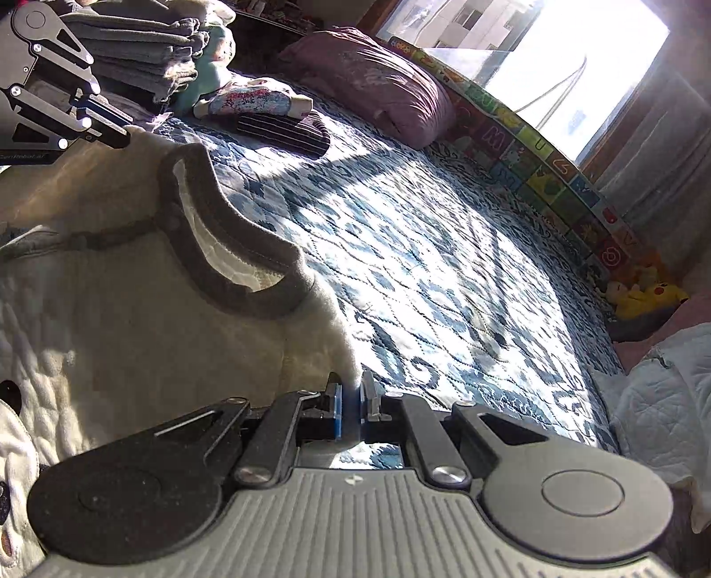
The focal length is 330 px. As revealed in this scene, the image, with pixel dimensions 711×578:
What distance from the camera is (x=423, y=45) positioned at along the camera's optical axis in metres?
1.356

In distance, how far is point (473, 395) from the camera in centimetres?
34.2

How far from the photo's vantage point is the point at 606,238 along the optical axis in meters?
1.292

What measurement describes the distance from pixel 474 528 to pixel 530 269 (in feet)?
3.310

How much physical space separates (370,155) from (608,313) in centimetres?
130.4

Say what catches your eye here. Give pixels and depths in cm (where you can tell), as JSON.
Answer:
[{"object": "yellow plush", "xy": [642, 297]}, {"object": "alphabet foam mat", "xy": [556, 165], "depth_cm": 129.4}, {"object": "grey neckband", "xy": [231, 249], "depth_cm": 15.1}]

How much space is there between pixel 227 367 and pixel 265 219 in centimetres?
25.4

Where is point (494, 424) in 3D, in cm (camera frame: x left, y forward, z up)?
(-3.7, 7.6, -3.2)

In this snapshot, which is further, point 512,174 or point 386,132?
point 512,174

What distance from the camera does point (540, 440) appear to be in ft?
0.218

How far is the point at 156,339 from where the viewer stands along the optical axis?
0.154 meters

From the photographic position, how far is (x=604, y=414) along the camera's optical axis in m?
0.528

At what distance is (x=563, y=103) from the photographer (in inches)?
46.23

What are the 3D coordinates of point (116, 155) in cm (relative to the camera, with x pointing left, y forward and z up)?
(14.7, 15.5, 9.2)

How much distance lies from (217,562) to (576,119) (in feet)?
6.203

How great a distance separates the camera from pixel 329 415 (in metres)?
0.090

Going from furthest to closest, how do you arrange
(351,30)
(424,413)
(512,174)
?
1. (512,174)
2. (351,30)
3. (424,413)

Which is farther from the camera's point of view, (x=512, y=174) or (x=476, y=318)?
(x=512, y=174)
